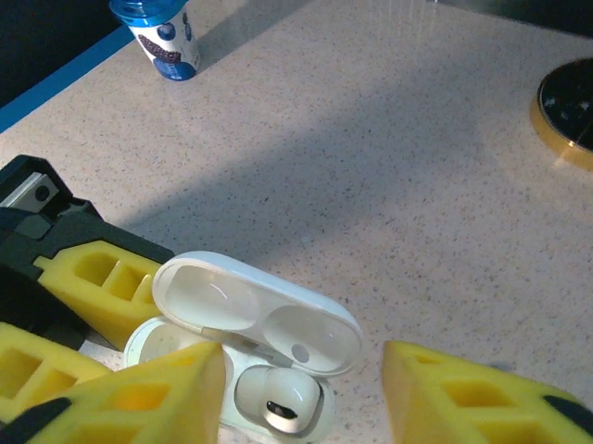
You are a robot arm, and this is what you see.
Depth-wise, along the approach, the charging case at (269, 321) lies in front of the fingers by 0.7 centimetres.
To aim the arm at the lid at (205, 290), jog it 2.6 centimetres left and 1.4 centimetres up.
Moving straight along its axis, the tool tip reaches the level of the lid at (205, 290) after 1.0 centimetres.
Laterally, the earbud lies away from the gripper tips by 0.5 centimetres left.
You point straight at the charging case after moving 0.9 centimetres left and 0.7 centimetres up.
